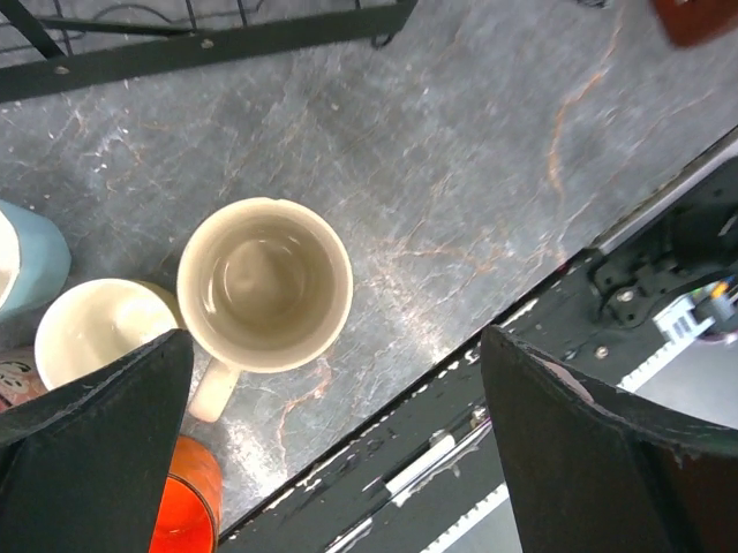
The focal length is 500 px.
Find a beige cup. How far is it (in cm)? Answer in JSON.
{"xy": [263, 277], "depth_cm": 39.8}
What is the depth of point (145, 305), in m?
0.378
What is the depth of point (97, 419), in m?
0.091
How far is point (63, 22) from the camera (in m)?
0.282
